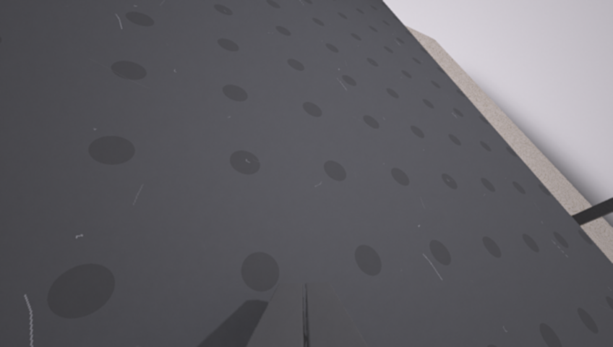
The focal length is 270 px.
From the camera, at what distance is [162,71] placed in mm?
144

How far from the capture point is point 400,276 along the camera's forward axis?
129mm

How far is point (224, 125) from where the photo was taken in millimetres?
139

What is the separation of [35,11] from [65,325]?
0.149 metres

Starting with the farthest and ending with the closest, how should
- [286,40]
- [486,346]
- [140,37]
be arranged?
[286,40]
[140,37]
[486,346]

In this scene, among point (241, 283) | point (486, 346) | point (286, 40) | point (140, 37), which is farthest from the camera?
point (286, 40)

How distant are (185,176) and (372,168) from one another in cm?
11.0

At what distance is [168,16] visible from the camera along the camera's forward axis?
0.584 ft

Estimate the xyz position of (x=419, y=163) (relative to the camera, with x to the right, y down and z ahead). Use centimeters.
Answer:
(8.4, -0.8, 20.3)

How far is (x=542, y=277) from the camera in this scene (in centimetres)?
18.0

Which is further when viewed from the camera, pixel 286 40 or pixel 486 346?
pixel 286 40

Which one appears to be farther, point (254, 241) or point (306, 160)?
point (306, 160)

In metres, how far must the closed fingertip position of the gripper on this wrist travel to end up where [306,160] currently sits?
0.078

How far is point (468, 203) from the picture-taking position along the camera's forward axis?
0.647 ft

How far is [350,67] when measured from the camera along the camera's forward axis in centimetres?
25.7

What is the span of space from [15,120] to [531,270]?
0.279 metres

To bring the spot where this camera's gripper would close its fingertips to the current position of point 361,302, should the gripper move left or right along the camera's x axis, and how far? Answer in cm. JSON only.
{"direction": "right", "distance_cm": 2.3}

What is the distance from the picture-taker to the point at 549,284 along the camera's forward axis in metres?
0.179

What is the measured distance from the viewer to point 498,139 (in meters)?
0.315

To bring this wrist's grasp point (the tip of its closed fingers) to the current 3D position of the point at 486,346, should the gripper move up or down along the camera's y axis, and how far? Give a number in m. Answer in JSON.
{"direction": "down", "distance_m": 0.036}

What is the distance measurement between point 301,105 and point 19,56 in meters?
0.135

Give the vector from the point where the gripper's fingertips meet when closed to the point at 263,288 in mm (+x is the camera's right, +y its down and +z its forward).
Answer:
(-15, -2, 7)

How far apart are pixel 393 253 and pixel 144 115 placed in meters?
0.134

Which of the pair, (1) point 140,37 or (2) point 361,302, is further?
(1) point 140,37

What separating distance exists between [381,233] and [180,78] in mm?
135

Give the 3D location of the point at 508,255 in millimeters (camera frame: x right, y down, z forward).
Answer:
(133, 54, 179)

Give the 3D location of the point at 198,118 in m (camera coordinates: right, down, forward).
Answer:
(-0.054, -0.027, 0.135)
